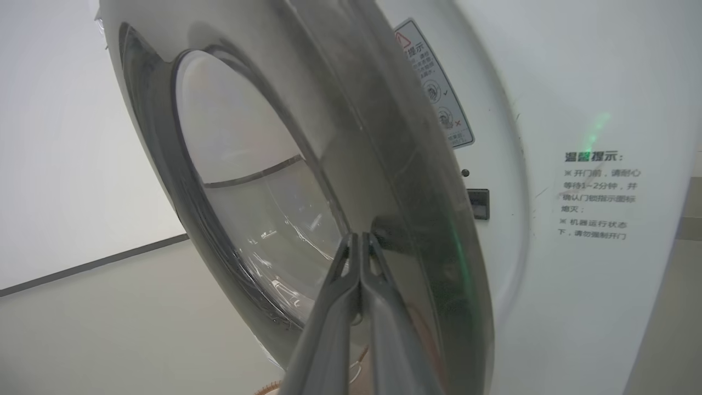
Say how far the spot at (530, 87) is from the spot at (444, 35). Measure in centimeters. It comes to 4.7 centimeters.
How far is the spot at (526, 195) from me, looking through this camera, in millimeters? Maybe 131 millimeters.
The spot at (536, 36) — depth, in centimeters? The spot at (536, 36) sits about 10.3 centimeters away.
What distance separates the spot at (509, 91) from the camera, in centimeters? Maybe 11.6 centimeters.
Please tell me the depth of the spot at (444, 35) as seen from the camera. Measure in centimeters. That's 12.7 centimeters.
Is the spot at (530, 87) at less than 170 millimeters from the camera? yes
